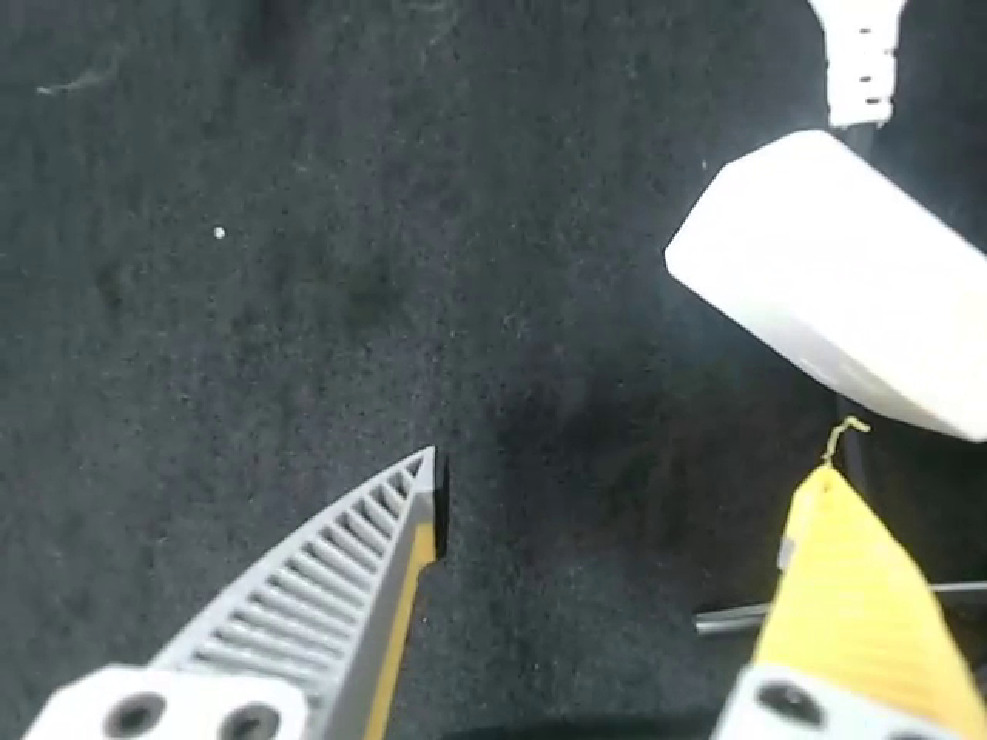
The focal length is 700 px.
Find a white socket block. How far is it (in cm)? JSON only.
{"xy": [839, 287], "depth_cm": 9.9}
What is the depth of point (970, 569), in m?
0.124
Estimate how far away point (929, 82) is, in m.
0.119
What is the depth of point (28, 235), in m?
0.154
